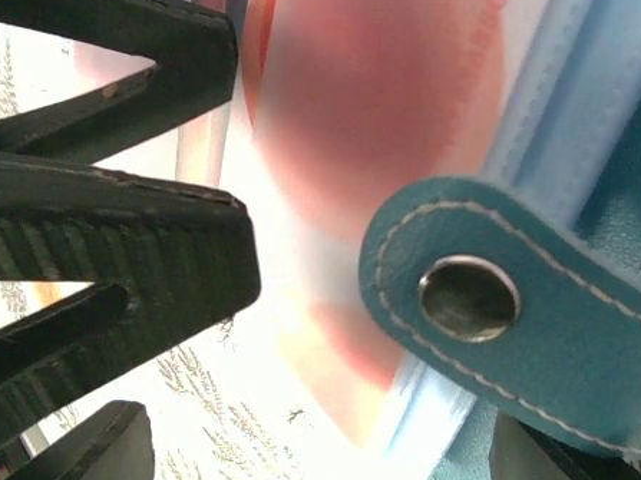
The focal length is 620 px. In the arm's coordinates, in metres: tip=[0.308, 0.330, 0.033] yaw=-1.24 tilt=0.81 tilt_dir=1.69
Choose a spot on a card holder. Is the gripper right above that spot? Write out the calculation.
Card holder: pixel (624, 321)
Where the gripper would land: (372, 406)
Error right in the image ≈ 0.041 m
Error up in the image ≈ 0.033 m
Image right, in the arm's axes = (cos(yaw), sin(yaw)) = (cos(-1.24), sin(-1.24)) = (0.325, -0.946)
Image up, in the arm's axes = (-sin(yaw), cos(yaw)) = (0.946, 0.325)
Move = error right × image right + error up × image up = 0.041 × (0.325, -0.946) + 0.033 × (0.946, 0.325) = (0.045, -0.028) m
Target = tip + move = (0.308, 0.330) + (0.045, -0.028) = (0.353, 0.302) m
Distance to move = √(0.045² + (-0.028)²) = 0.053 m
Lined up (within 0.02 m)? 0.053 ≥ 0.02, so no
